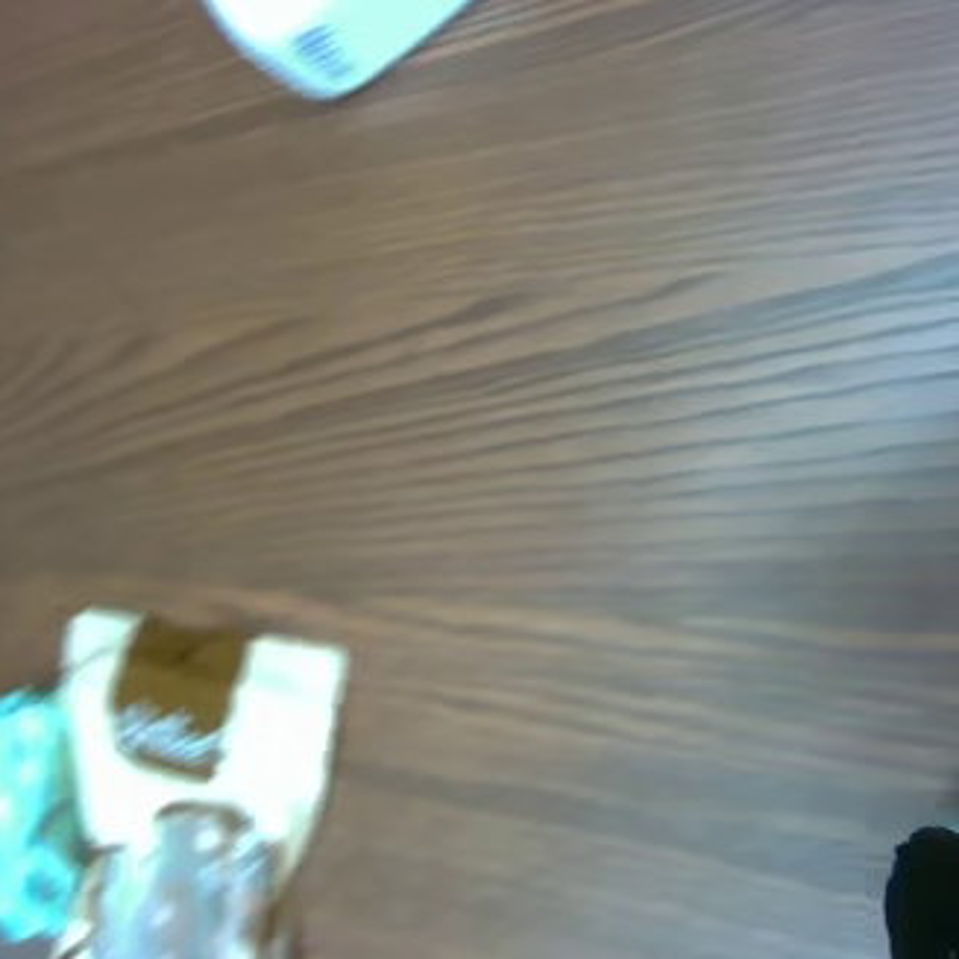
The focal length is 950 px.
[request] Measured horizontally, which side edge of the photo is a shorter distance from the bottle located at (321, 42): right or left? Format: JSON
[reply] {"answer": "left"}
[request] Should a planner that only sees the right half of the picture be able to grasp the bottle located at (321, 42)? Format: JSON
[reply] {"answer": "no"}
